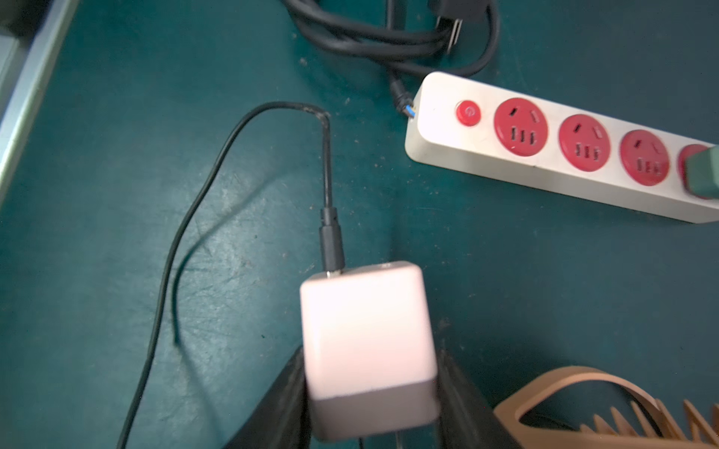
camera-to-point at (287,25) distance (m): 0.19
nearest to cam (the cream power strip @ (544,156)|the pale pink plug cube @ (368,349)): pale pink plug cube
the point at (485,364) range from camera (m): 0.16
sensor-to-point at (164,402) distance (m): 0.14
